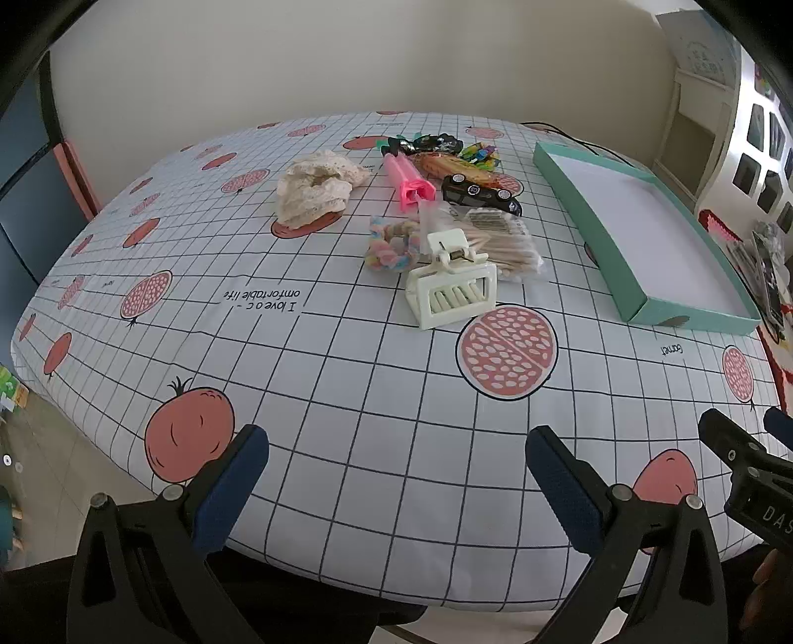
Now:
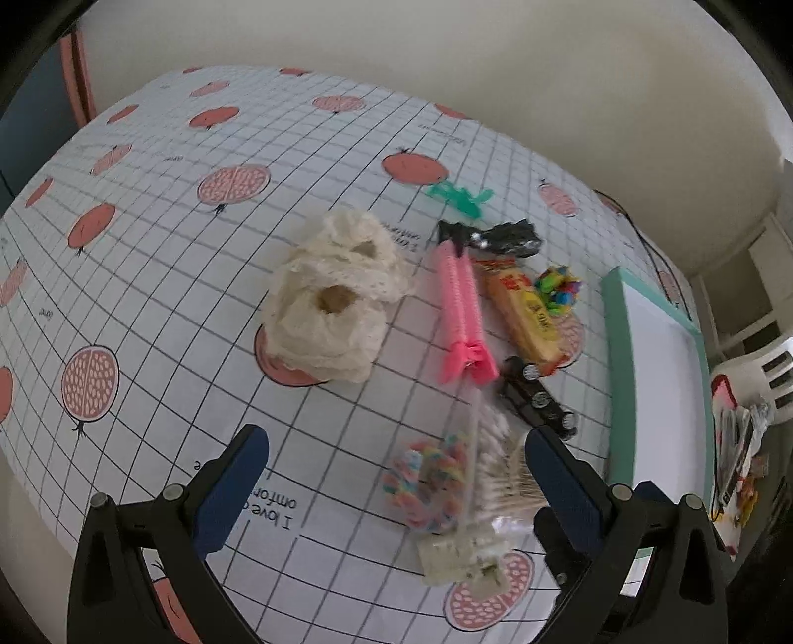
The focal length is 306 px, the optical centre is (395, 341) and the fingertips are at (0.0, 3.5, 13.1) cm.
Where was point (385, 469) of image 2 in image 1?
[367, 257]
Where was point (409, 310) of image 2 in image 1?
[372, 192]
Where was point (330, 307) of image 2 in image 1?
[313, 184]
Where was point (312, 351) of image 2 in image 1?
[304, 200]
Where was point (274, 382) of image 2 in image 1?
[285, 238]
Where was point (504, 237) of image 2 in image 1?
[429, 144]
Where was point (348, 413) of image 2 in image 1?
[337, 238]
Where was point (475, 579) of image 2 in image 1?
[446, 263]
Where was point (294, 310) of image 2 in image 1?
[291, 193]
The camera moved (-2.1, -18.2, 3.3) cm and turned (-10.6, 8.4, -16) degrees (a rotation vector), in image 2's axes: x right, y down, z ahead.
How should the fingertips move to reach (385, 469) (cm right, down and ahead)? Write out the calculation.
In image 1: (367, 257)
Lens distortion: small
Corrected for the turn = (367, 257) rotated by (10.6, -8.4, 16) degrees = (353, 179)
Shift in y = 179 - 469 = -290 px
Pixels from centre = 179 - 341 = -162 px
Depth = (focal length · move down - pixels from centre · move ahead) / shift = (306 · (-18.2) - (-162) · 3.3) / (-290) = (-5569.2 - (-534.6)) / (-290) = -5034.6 / (-290) = 17.4 cm
Right of the camera ≈ -0.6 cm
Down from the camera ≈ 7.8 cm
Offset = (right, down, depth) - fingertips = (-0.6, 7.8, 17.4) - (0.0, 3.5, 13.1) = (-0.6, 4.3, 4.3) cm
Between the fingers? no
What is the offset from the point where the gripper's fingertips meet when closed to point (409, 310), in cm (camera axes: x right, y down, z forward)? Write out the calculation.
In image 1: (372, 192)
Lens distortion: too large to triangulate
Depth by eye ≈ 21.1 cm
Right of the camera = (x - centre x) · depth / focal length = (409 - 395) · 21.1 / 306 = 1.0 cm
Down from the camera = (y - centre y) · depth / focal length = (310 - 341) · 21.1 / 306 = -2.1 cm
Offset = (right, down, depth) - fingertips = (1.0, -2.1, 21.1) - (0.0, 3.5, 13.1) = (1.0, -5.6, 8.0) cm
Between the fingers? no
